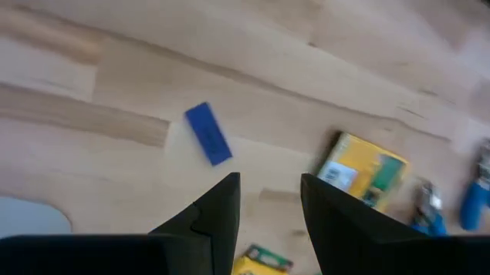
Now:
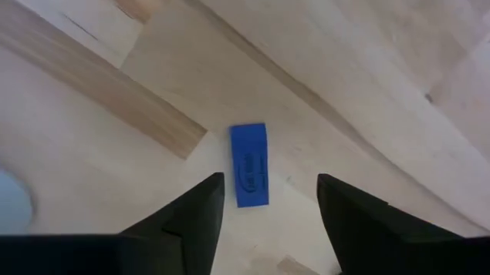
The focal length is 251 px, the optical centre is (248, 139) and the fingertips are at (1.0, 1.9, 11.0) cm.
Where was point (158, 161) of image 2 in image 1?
[144, 155]
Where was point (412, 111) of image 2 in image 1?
[304, 57]
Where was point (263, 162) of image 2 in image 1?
[218, 129]
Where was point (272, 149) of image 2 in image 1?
[219, 118]
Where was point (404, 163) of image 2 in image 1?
[314, 94]
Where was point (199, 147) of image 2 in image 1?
[169, 135]
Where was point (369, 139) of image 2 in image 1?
[283, 86]
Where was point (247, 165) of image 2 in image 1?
[207, 134]
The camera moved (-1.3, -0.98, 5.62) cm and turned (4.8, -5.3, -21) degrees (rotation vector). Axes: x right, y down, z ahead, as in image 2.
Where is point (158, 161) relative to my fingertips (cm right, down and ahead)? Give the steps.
Same point in image 1: (144, 155)
Lens distortion: small
Corrected for the turn = (144, 155) rotated by (-4.8, 5.3, 21) degrees = (167, 142)
Disparity in y = 142 - 161 = -19 px
Pixels from centre = 142 - 139 = 3 px
Depth = (focal length × move down - pixels from centre × move ahead) / disparity = (251 × (-0.98) - 3 × 5.62) / (-19) = (-245.98 - 16.86) / (-19) = -262.84 / (-19) = 13.8 cm
Right of the camera = (x - centre x) × depth / focal length = (158 - 248) × 13.8 / 251 = -4.9 cm
Down from the camera = (y - centre y) × depth / focal length = (161 - 139) × 13.8 / 251 = 1.2 cm
From the fingertips = (right, down, depth) - fingertips = (-4.9, 1.2, 13.8) - (1.0, 1.9, 11.0) = (-5.9, -0.7, 2.8) cm
Would closing now pinch that exact spot? no
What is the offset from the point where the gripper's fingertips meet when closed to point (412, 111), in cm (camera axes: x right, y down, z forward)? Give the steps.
Same point in image 1: (304, 57)
Lens distortion: small
Corrected for the turn = (304, 57) rotated by (-4.8, 5.3, 21) degrees = (350, 107)
Disparity in x = 350 - 412 = -62 px
Pixels from centre = 350 - 248 = 102 px
Depth = (focal length × move right - pixels from centre × move ahead) / disparity = (251 × (-1.3) - 102 × 5.62) / (-62) = (-326.3 - 573.24) / (-62) = -899.54 / (-62) = 14.5 cm
Right of the camera ≈ 9.6 cm
Down from the camera ≈ -1.7 cm
From the fingertips = (right, down, depth) - fingertips = (9.6, -1.7, 14.5) - (1.0, 1.9, 11.0) = (8.6, -3.6, 3.5) cm
Would closing now pinch that exact spot? no
